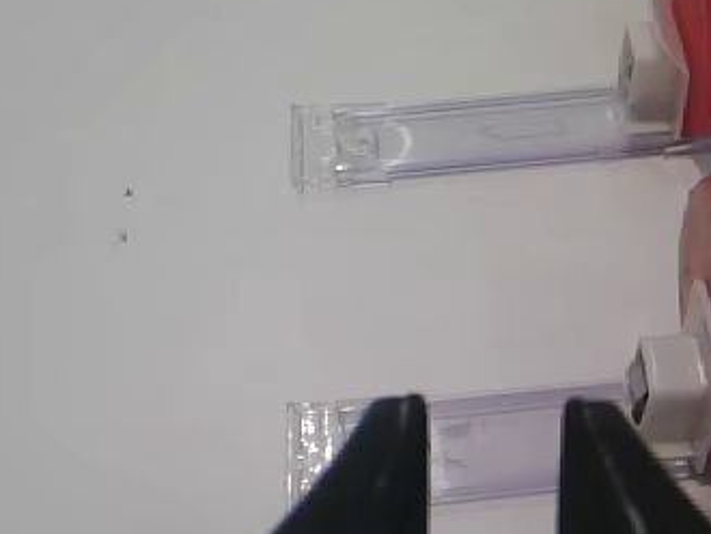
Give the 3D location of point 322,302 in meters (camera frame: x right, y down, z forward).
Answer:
(-0.011, 0.012, 0.371)

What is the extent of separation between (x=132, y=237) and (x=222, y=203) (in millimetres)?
34

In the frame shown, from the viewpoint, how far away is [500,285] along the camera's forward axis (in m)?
0.36

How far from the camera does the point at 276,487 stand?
1.107 ft

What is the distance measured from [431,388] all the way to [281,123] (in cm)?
13.1

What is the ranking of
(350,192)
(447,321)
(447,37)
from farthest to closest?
(447,37) > (350,192) > (447,321)

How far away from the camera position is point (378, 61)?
1.409ft

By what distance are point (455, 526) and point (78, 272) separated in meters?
0.16

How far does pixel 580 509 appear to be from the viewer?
0.10 metres

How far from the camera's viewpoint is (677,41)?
35.6 cm

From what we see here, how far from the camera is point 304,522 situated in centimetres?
9.1

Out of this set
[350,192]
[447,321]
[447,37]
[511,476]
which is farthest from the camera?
[447,37]

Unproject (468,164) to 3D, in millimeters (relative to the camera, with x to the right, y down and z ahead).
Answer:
(42, -39, 395)

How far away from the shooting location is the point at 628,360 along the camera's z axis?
0.34 metres

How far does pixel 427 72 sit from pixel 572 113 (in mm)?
62

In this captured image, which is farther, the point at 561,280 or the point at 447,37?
the point at 447,37

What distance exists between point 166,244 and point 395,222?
82 mm

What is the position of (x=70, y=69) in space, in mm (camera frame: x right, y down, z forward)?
(-116, -81, 448)

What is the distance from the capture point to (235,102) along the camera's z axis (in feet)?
1.40

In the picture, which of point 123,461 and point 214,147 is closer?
point 123,461

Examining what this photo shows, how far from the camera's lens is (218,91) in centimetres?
43.2

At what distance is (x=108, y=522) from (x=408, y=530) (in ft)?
0.85

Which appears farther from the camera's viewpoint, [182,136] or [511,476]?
[182,136]
